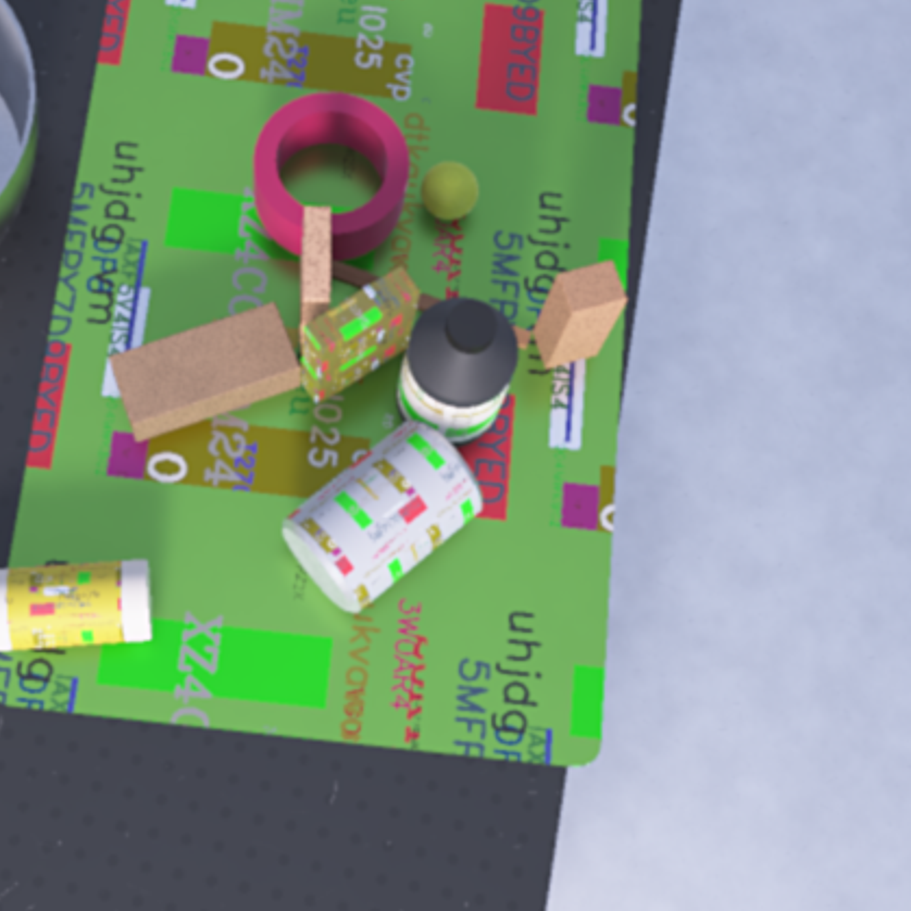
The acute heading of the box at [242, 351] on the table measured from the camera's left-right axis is 22 degrees.
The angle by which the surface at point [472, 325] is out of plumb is 90 degrees.
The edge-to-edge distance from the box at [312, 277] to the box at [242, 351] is 0.3 inches.
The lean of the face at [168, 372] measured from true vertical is 90 degrees.
